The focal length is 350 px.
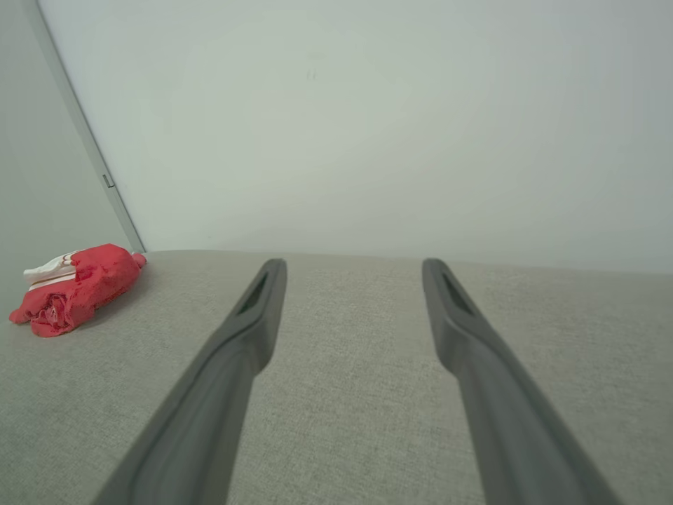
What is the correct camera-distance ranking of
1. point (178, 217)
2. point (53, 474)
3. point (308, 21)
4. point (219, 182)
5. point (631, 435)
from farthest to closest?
point (178, 217) → point (219, 182) → point (308, 21) → point (53, 474) → point (631, 435)

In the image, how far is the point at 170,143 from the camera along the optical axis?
2.663 feet

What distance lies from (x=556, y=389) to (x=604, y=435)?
1.53 inches

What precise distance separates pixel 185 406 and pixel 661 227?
2.172 ft

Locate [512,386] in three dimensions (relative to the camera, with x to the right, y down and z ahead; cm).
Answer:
(3.5, 2.7, 6.6)

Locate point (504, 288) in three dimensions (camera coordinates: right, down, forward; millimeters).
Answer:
(180, 39, 358)

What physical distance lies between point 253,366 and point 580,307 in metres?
0.337

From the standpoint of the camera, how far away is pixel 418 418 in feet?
0.763

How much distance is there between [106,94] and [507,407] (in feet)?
3.425

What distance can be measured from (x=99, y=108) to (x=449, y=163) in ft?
2.815

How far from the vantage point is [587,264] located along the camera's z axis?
0.540 metres

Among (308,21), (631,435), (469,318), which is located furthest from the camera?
(308,21)

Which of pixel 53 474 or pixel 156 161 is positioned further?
pixel 156 161

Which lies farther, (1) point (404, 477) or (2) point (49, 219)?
(2) point (49, 219)

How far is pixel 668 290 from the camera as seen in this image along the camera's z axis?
31.6cm

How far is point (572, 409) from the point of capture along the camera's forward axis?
0.217 m

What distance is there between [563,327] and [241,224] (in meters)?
0.706

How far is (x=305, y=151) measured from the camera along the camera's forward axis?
26.38 inches

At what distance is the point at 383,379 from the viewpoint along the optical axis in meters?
0.268

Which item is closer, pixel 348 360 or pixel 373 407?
pixel 373 407

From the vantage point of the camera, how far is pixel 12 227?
2.493 feet

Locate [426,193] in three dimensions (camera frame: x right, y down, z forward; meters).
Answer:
(0.161, -0.106, 0.605)

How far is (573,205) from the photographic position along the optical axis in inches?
20.26
